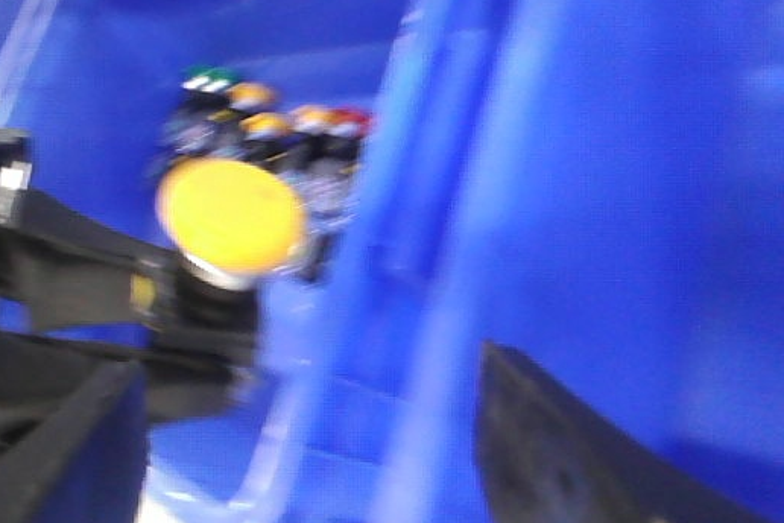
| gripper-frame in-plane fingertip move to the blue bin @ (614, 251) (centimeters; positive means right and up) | (10.6, -3.3) |
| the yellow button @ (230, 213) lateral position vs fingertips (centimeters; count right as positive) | -1.9 |
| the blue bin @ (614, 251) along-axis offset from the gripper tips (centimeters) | 13.3 |
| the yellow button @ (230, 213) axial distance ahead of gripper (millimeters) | 76 |
